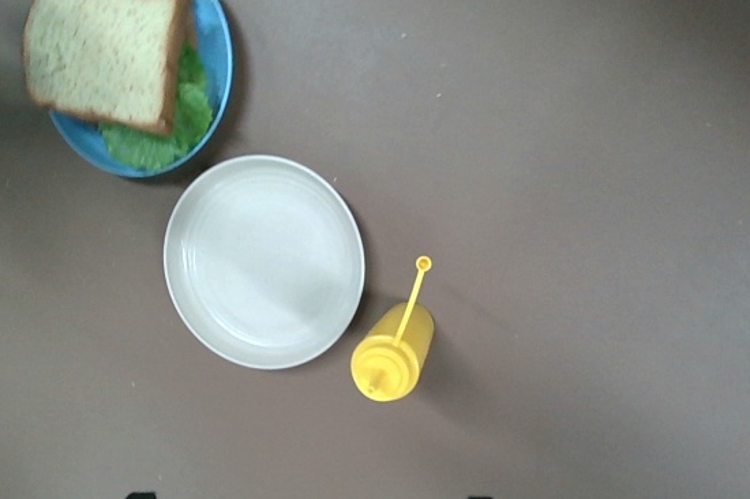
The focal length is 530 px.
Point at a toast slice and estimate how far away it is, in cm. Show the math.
Pixel: (100, 44)
Edge pixels: (24, 38), (177, 61)
Size in the image = sqrt((177 - 24)^2 + (61 - 38)^2) = 155 px
Actual size ≈ 13.9 cm
Distance = focal length * actual size / size in the image = 530 * 13.9 / 155 = 47.5 cm
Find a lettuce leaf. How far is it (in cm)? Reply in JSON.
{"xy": [137, 149], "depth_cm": 49.0}
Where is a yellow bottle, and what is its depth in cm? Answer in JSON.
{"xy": [389, 357], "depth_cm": 35.6}
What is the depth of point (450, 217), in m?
0.468
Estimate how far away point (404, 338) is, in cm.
37.4
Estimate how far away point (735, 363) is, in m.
0.442
